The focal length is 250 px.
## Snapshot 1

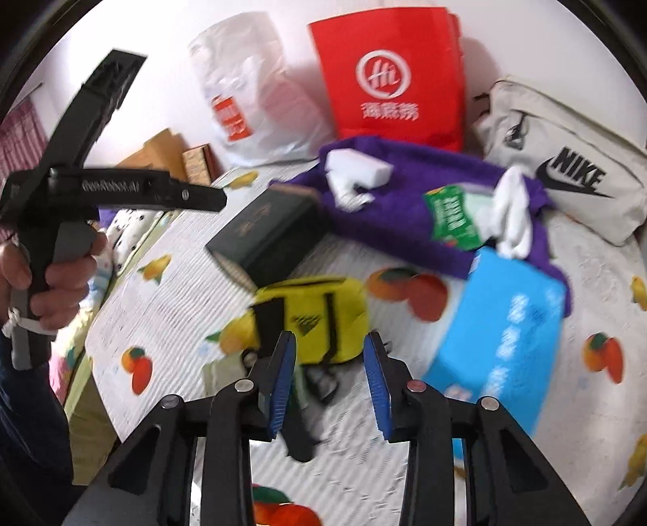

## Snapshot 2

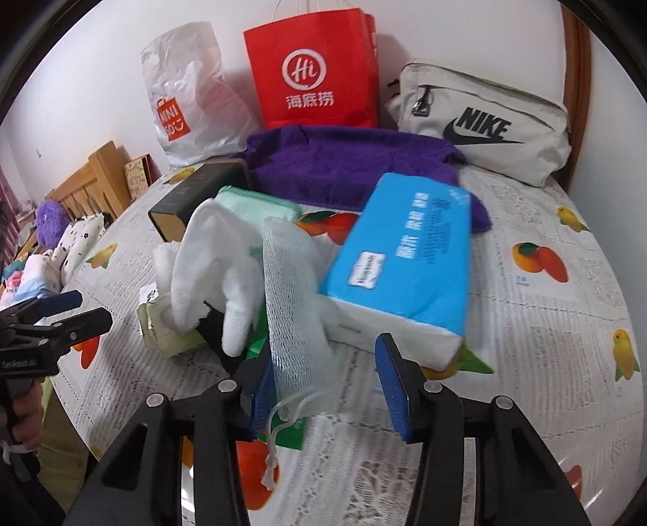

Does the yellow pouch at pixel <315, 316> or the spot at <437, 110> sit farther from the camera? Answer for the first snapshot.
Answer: The spot at <437, 110>
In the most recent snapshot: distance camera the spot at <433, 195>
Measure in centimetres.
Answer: 18.7 cm
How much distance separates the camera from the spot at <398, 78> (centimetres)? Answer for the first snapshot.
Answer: 27.8 cm
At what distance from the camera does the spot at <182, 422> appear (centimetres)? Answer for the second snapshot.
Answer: 5.9 cm
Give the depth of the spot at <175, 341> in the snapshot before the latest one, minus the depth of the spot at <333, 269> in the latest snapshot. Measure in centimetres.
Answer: 9.7 cm
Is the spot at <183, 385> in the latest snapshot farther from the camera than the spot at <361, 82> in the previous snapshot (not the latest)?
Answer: No
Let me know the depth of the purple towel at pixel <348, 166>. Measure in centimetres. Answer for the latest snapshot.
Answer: 35.1 cm
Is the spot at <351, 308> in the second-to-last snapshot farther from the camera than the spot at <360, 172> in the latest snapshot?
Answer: No
